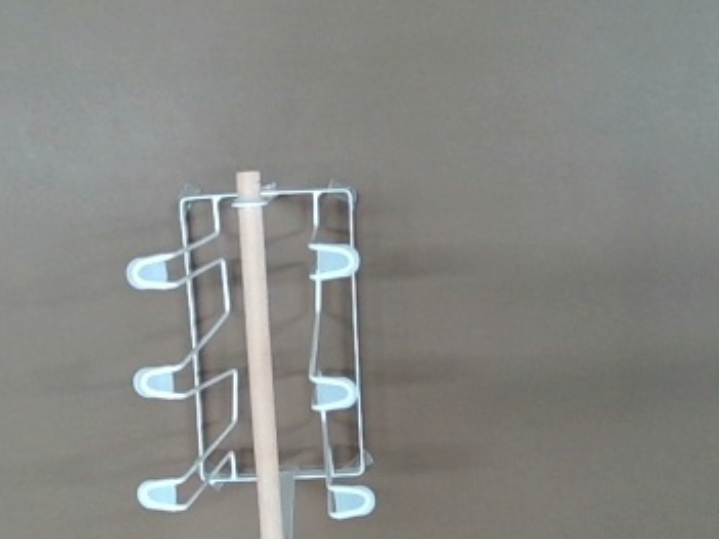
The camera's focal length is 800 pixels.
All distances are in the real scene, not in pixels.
### What is the Euclidean distance between point 164,324 and point 277,222? Round it. Say it as you would aloud.
twelve centimetres

### What depth does the camera see point 363,474 at? Round it. Say it as you would aloud.
sixty-four centimetres

### So how far away from us is point 203,87 in this picture? Round it. Say it as you would aloud.
sixty-one centimetres

### Please compute the straight-line distance between point 336,341 and point 203,87. Round it. Say it as you would aloud.
twenty-two centimetres

### What's the distance from my viewpoint to point 164,324? Round it. Say it as you would aloud.
sixty-two centimetres

### Roughly how far is point 144,421 from point 363,474 in the actual scene? Round it. Say it as you would aloud.
eighteen centimetres

